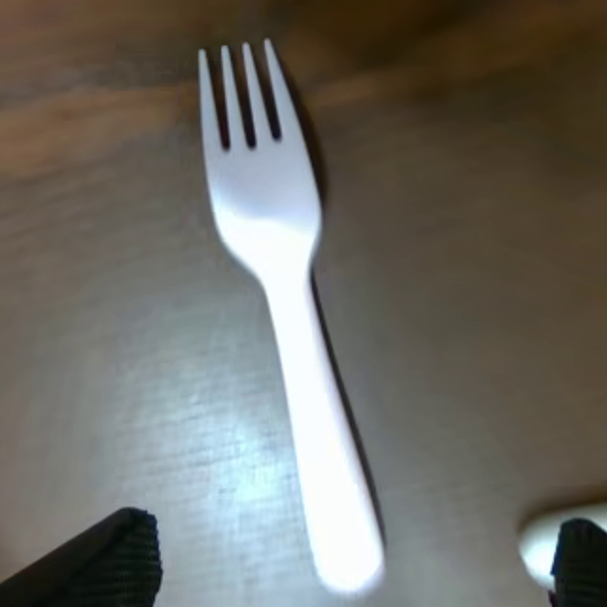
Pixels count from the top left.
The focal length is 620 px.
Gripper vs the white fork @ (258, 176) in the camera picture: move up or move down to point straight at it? Up
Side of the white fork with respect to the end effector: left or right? Left
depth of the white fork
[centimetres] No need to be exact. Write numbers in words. Fifteen centimetres
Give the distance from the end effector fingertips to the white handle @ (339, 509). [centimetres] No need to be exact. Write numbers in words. Ten centimetres
